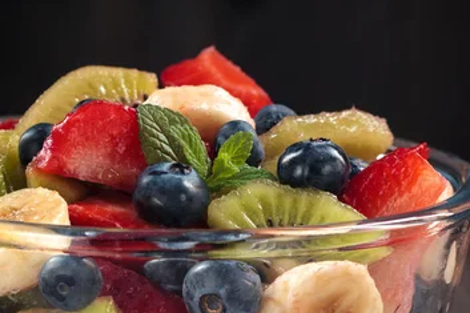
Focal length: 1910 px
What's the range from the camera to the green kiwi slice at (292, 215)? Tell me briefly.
Estimated at 0.394 m.
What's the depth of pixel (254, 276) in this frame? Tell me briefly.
Somewhere near 0.371 m.
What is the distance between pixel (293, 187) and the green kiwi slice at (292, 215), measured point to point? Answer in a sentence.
The distance is about 0.008 m.
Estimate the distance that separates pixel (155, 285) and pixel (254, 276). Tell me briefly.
roughly 0.020 m
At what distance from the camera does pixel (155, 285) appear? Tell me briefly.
0.374 m.
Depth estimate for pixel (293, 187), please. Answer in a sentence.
It's 0.399 m away.
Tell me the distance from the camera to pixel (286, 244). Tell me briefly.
0.372 m.
